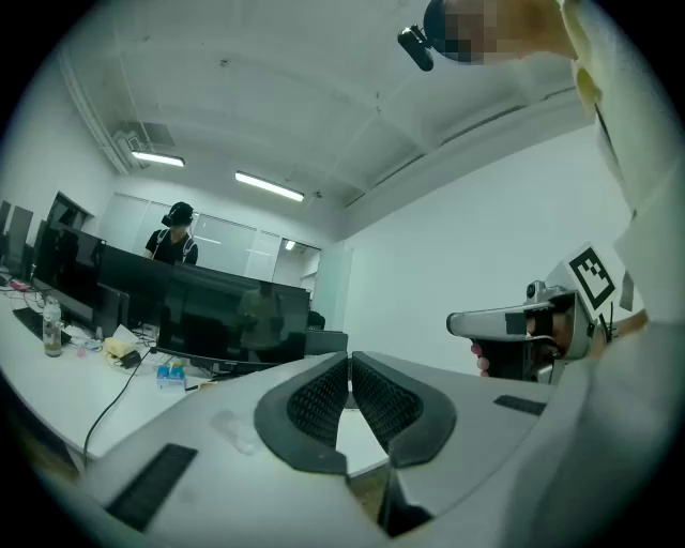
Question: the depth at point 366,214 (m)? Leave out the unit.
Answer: 3.01

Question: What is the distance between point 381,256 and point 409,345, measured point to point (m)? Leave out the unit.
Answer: 1.20

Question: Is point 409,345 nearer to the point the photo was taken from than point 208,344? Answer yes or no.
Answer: no

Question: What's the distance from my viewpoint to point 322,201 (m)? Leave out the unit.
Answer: 3.59

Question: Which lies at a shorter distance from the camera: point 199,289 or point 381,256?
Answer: point 199,289

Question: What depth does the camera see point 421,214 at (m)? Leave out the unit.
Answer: 1.78

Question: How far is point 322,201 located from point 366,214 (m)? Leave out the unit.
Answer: 1.23

